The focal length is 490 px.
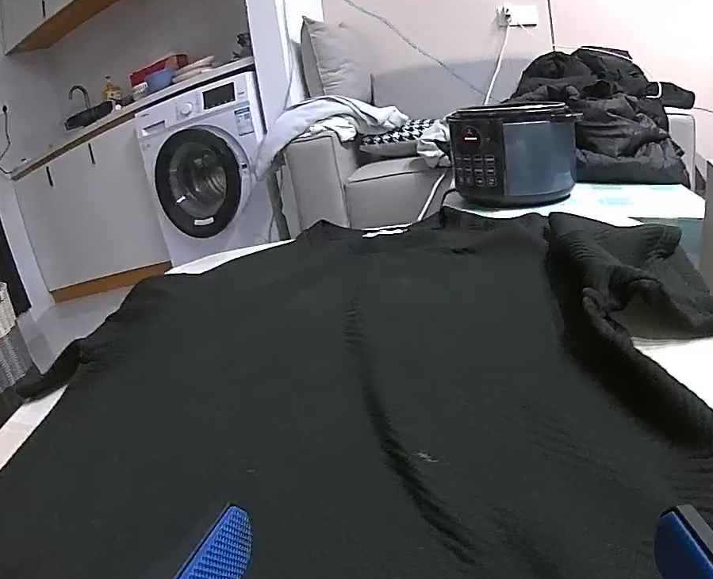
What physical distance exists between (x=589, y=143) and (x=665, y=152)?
22.4cm

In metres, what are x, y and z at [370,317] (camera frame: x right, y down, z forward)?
(0.011, 0.022, 0.375)

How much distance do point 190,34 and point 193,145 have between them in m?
0.939

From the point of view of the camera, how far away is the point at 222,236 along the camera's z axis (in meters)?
2.417

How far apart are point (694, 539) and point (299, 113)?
1.986m

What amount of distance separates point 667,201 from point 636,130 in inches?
13.09

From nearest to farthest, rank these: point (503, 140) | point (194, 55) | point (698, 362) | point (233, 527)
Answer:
point (233, 527)
point (698, 362)
point (503, 140)
point (194, 55)

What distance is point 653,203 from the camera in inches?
38.33

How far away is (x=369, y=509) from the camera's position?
20.7 centimetres

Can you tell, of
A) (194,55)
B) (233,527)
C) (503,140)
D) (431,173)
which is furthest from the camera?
(194,55)

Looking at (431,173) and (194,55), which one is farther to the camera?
(194,55)

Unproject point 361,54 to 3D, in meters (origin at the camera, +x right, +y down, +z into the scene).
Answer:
(-0.023, -1.212, 2.316)

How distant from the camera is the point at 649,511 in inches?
6.56

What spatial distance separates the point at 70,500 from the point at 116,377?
0.145m

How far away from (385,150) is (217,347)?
5.590ft

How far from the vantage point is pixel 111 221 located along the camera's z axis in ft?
8.909

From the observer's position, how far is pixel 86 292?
299.7cm

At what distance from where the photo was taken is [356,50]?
89.44 inches

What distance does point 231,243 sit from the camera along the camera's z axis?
242.9 cm

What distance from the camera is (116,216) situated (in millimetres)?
2690

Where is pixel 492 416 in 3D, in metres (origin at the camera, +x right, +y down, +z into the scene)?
(0.072, 0.067, 0.248)

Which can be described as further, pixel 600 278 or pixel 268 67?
pixel 268 67

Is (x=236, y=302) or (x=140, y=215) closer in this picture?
(x=236, y=302)
